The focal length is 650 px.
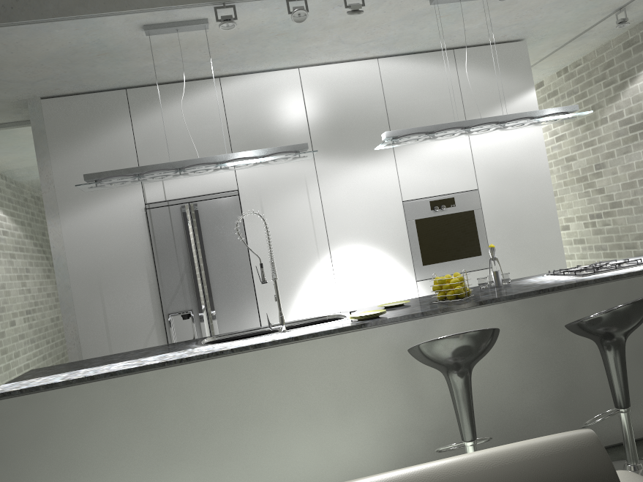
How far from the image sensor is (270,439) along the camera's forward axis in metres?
3.45

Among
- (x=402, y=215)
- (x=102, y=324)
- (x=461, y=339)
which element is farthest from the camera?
(x=402, y=215)

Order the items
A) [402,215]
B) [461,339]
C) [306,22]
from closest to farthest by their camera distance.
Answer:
[461,339]
[306,22]
[402,215]

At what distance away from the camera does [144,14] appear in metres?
3.92

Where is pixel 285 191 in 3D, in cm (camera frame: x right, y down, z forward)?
(-30, -42, 544)

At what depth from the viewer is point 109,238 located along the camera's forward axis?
5199mm

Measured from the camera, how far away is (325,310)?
17.9 ft

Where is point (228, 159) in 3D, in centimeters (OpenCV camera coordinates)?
(-59, -52, 413)

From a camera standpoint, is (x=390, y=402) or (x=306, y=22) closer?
(x=390, y=402)

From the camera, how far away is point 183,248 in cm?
525

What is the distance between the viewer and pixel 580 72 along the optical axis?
698 centimetres

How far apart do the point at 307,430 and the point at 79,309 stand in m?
2.52

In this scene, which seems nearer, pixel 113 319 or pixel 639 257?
pixel 639 257

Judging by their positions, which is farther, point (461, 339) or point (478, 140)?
point (478, 140)

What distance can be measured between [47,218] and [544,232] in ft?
13.8

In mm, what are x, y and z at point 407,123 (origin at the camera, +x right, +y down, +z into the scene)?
(744, -1024, 5632)

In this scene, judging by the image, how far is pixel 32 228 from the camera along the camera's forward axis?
5725mm

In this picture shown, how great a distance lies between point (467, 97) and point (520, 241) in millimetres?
1355

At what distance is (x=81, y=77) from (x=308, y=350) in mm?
2865

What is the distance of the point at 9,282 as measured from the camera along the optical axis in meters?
5.68

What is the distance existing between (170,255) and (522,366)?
9.44 feet

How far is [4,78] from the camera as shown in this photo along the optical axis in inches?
182

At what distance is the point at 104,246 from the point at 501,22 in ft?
12.1
